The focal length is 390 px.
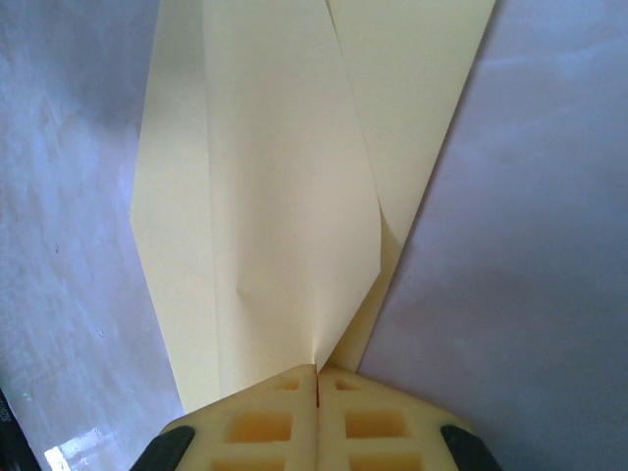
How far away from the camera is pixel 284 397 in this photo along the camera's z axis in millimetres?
74

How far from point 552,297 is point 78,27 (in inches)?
7.21

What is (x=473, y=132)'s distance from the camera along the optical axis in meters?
0.064

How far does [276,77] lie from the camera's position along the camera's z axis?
87 mm

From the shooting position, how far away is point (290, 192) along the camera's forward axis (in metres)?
0.089

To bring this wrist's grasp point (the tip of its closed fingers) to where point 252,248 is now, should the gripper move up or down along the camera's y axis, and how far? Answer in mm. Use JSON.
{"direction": "up", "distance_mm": 33}

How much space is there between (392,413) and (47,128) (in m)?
0.204

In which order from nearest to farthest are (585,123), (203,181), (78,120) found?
(585,123)
(203,181)
(78,120)

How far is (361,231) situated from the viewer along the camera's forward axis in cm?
7.8

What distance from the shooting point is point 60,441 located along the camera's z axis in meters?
0.245

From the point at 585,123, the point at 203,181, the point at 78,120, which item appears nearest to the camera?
the point at 585,123

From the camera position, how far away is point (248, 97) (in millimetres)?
93

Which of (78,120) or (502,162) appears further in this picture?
(78,120)

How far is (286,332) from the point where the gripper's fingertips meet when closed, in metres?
0.015

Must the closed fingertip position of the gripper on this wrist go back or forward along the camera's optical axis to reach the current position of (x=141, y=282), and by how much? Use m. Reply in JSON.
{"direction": "forward", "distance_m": 0.052}

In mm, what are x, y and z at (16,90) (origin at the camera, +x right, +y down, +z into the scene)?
(-162, -81, 208)

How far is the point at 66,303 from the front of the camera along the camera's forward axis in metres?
0.203

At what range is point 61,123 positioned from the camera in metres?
0.174

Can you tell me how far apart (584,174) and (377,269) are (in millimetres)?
38

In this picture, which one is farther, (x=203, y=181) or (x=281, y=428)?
(x=203, y=181)

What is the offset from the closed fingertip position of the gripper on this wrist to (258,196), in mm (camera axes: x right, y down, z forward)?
(-14, -46, 2)

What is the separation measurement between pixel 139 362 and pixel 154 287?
3.9 cm

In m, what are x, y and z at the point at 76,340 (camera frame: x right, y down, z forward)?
(-0.125, 0.053, 0.201)

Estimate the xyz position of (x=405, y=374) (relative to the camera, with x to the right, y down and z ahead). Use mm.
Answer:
(19, 27, 78)

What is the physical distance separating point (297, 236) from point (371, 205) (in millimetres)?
21

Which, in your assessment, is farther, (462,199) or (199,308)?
(199,308)

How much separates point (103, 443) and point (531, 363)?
0.698 feet
